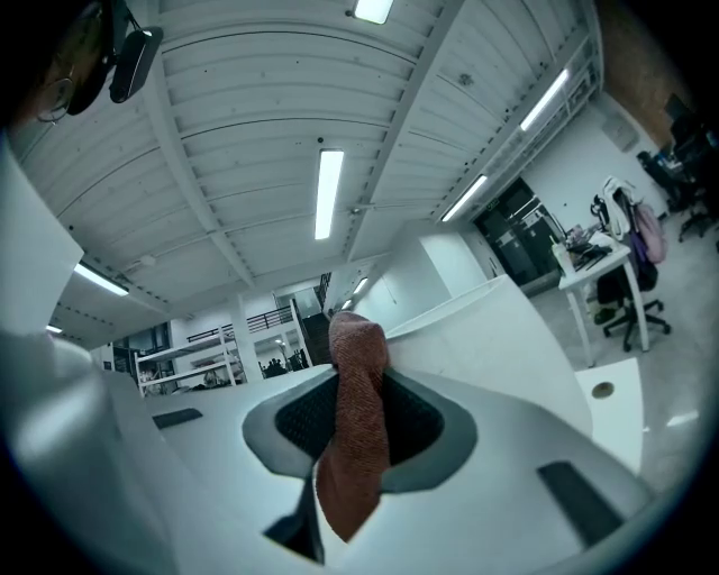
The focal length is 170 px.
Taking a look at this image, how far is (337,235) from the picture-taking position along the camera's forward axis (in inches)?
118.60

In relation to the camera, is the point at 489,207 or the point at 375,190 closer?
the point at 375,190

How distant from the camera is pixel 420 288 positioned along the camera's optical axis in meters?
3.554

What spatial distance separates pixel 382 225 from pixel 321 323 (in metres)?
4.245

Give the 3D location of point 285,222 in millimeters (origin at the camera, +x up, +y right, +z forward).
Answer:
(847, -1054, 2218)

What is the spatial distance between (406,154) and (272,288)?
10.343 ft

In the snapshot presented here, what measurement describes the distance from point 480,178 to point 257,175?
311.6 centimetres

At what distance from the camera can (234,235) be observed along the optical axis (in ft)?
6.375

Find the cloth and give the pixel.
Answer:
(355, 428)

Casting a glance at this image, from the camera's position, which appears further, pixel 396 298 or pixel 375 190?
pixel 396 298

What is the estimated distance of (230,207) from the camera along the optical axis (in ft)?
5.152

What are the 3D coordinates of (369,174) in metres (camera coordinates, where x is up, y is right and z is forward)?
(1.424, 0.112, 2.015)

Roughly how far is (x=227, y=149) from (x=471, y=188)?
10.840 ft

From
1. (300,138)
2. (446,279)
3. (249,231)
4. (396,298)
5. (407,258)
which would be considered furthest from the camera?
(396,298)

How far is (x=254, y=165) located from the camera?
4.289ft

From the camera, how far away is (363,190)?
2251 millimetres

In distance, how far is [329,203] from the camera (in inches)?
66.91

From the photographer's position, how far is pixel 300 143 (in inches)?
51.85
